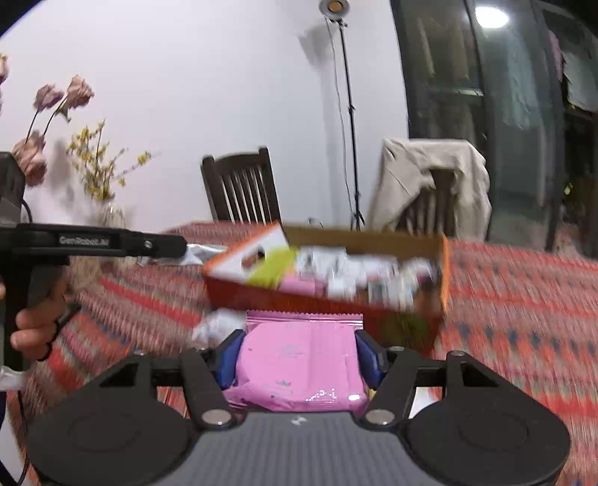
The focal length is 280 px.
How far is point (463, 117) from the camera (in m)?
1.559
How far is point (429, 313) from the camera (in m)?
0.250
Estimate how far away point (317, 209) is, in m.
1.872
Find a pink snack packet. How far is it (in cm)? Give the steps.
Location: (299, 363)
Edges: (236, 360), (359, 364)
Size in pixels = √((359 − 236)² + (364 − 360)²) = 123 px
Physical size ≈ 4.9 cm
Distance from the camera = focal length × physical size ÷ size in pixels = 280 × 4.9 ÷ 123 = 11.2 cm
